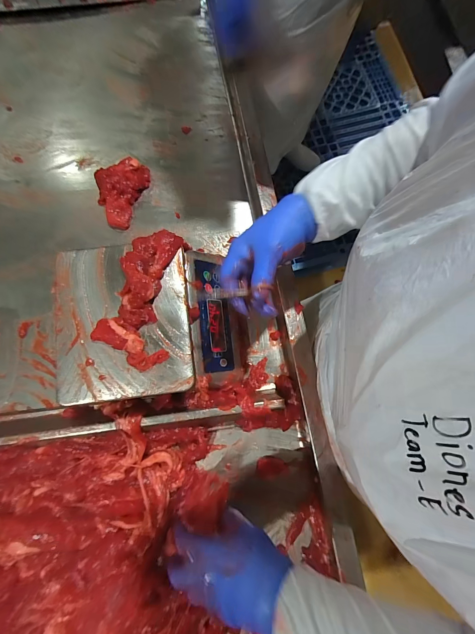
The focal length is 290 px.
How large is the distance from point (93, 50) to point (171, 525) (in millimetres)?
986

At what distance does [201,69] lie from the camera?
653 mm

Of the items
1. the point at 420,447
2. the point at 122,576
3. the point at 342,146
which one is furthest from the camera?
the point at 342,146

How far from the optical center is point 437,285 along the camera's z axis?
174 mm

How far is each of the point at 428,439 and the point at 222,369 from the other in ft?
1.06

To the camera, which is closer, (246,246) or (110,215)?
(246,246)

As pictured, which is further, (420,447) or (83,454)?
(83,454)

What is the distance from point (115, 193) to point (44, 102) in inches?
12.69

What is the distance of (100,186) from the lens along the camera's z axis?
0.57 metres

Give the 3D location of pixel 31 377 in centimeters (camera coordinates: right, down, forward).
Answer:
(-37.6, 11.0, 52.3)

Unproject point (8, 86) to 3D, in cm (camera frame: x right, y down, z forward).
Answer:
(-52.0, -52.3, 65.1)

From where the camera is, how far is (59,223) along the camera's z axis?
22.83 inches

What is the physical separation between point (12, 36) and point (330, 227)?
0.92m

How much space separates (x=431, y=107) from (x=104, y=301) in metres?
0.47

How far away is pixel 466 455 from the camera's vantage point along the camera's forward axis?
0.491 ft

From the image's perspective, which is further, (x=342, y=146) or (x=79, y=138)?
(x=342, y=146)

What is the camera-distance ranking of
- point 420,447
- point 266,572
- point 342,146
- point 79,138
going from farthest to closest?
point 342,146, point 79,138, point 266,572, point 420,447

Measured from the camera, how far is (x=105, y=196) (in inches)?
22.42

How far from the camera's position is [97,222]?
0.57 metres

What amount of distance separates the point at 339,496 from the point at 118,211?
632 millimetres

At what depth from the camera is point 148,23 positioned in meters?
0.68

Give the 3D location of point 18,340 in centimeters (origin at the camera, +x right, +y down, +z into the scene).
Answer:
(-40.9, 4.4, 53.4)

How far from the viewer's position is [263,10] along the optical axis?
1.749 feet
